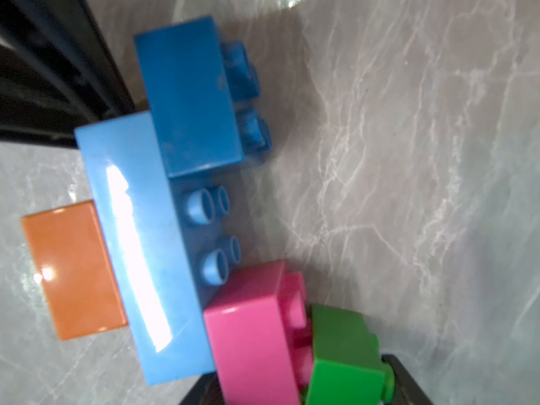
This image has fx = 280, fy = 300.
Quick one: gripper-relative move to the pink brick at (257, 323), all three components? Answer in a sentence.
For the tool tip to get to the pink brick at (257, 323), move it 1.3 cm left, 3.2 cm up and 1.1 cm back.
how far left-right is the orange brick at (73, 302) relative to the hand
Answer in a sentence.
The side-to-side move that centers the gripper on the orange brick at (73, 302) is 5.9 cm left.
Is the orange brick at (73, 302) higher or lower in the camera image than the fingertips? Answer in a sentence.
The orange brick at (73, 302) is higher in the camera image.
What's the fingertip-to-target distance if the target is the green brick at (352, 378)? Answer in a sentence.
The distance separating the green brick at (352, 378) from the fingertips is 2.7 cm.
